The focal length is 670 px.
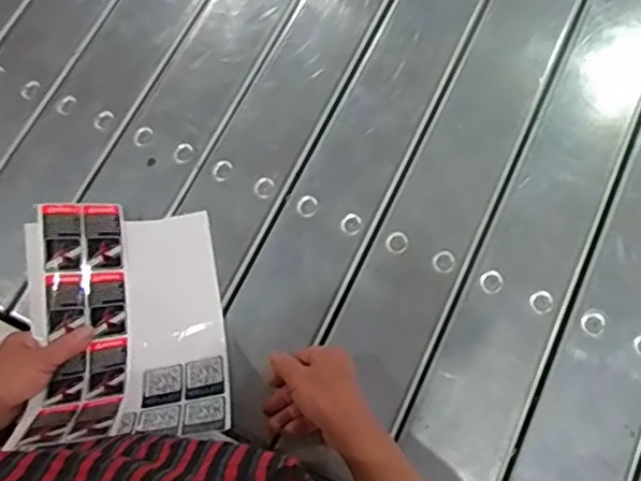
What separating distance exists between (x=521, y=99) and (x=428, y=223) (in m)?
0.175

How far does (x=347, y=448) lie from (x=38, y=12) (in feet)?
2.127

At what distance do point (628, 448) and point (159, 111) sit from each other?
583 millimetres

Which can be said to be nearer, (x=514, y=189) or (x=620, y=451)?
(x=620, y=451)

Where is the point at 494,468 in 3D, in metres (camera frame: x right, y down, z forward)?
(0.153, 0.201, 0.588)

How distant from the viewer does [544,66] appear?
73.3 cm

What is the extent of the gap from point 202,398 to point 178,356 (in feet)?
0.210

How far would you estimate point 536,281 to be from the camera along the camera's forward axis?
646mm

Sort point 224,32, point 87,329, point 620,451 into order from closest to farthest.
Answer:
point 620,451, point 87,329, point 224,32

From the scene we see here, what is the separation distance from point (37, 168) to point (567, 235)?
567mm

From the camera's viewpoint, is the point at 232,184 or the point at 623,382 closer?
the point at 623,382

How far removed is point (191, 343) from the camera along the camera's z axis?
637 millimetres

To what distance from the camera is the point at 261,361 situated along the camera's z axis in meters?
0.635

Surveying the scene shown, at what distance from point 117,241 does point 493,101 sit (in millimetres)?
418

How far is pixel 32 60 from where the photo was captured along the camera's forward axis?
0.796m

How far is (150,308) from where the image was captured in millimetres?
658

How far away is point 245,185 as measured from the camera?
2.327 feet

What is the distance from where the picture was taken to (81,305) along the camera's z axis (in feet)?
2.130

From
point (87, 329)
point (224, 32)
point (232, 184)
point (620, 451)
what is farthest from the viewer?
point (224, 32)

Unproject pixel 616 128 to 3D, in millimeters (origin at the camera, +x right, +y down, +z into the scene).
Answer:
(310, -117, 695)

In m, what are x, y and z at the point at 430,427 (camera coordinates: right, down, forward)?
(0.099, 0.170, 0.607)

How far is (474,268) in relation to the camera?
0.655 meters

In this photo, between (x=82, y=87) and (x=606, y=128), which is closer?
(x=606, y=128)
